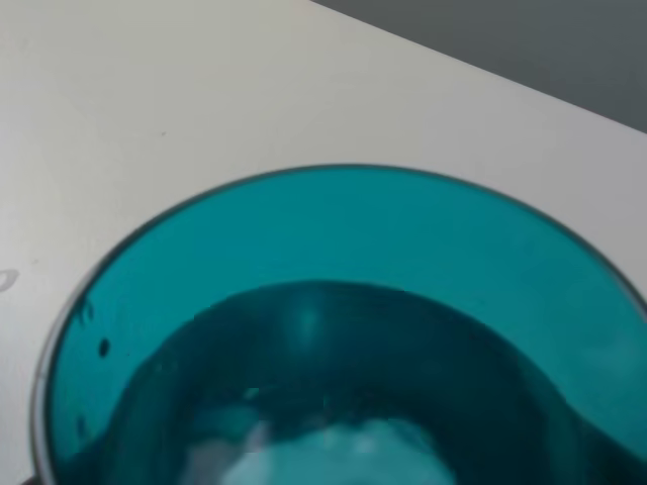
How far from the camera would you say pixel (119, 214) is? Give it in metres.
0.239m
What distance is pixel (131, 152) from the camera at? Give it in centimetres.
27.1cm
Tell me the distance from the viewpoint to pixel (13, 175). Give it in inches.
10.1in
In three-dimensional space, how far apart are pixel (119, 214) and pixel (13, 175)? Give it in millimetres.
54mm
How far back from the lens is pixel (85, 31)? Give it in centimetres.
35.6cm
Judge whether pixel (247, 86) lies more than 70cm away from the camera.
no
